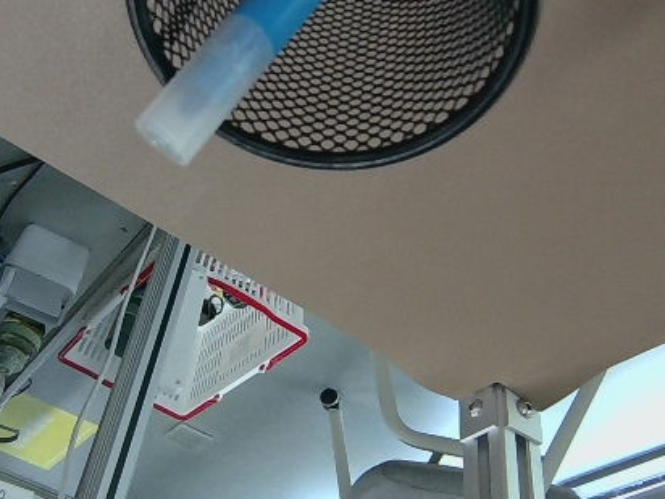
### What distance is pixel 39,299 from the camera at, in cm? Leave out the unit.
153.8

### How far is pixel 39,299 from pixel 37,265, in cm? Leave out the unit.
8.6

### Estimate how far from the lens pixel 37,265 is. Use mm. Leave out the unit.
1494

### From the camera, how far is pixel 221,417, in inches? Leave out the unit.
93.9

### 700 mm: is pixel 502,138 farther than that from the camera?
no

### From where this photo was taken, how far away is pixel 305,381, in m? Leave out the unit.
2.178

